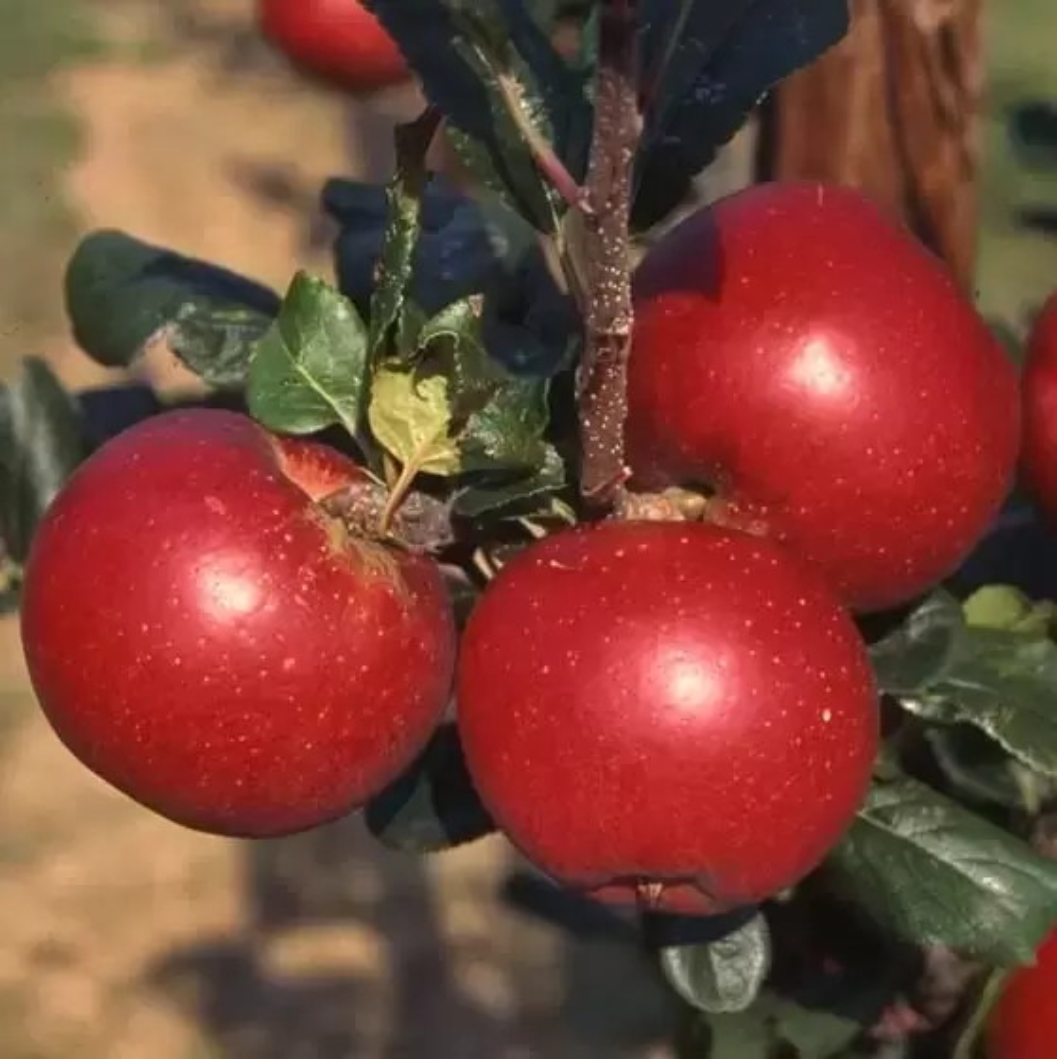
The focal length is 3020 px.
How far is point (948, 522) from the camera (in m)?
0.519
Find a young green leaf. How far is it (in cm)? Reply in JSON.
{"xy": [163, 307], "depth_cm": 63.6}
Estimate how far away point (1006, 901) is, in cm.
55.6
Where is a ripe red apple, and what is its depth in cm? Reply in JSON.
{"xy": [231, 630], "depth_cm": 48.4}
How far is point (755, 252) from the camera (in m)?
0.519
